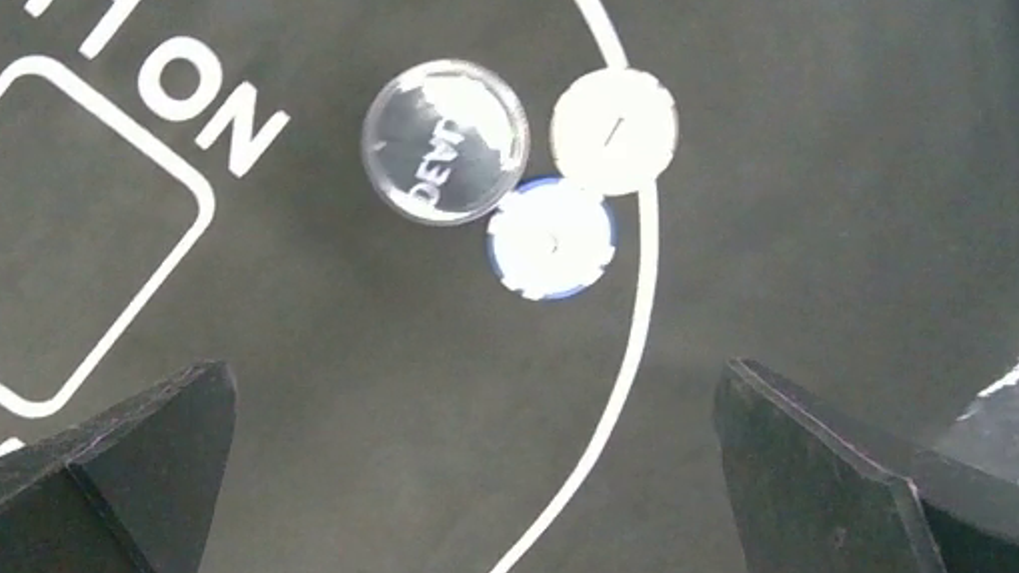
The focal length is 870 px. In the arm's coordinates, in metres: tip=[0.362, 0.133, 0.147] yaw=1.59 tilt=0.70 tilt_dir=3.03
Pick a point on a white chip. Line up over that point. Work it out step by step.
White chip: at (615, 113)
Spot straight below the gripper: (426, 250)
Gap right in the picture ≈ 0.060 m
Gap up in the picture ≈ 0.043 m
Picture right, in the arm's axes = (cos(yaw), sin(yaw)) = (cos(1.59), sin(1.59)) = (-0.019, 1.000)
Picture up, in the arm's axes = (-sin(yaw), cos(yaw)) = (-1.000, -0.019)
Move = gap right × picture right + gap up × picture up = 0.060 × (-0.019, 1.000) + 0.043 × (-1.000, -0.019) = (-0.044, 0.059) m
Goal = tip + move = (0.362, 0.133) + (-0.044, 0.059) = (0.318, 0.192) m
Length of the move = √((-0.044)² + 0.059²) = 0.074 m
Lined up before moving (within 0.02 m)? 0.074 ≥ 0.02, so no
